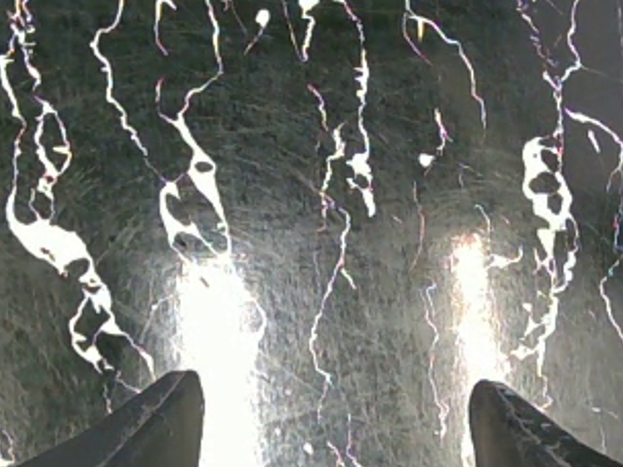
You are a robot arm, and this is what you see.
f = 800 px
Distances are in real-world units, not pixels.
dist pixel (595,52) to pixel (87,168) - 241 mm.
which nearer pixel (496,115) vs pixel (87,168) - Pixel (87,168).
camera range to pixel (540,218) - 367 mm.
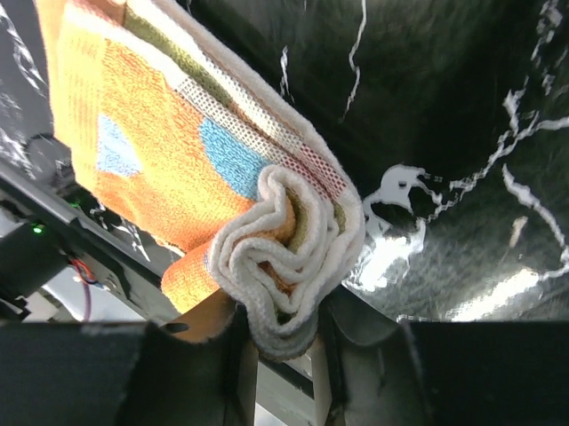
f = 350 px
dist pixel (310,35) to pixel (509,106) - 53 mm.
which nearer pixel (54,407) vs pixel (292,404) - Pixel (54,407).
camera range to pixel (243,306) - 95 mm.
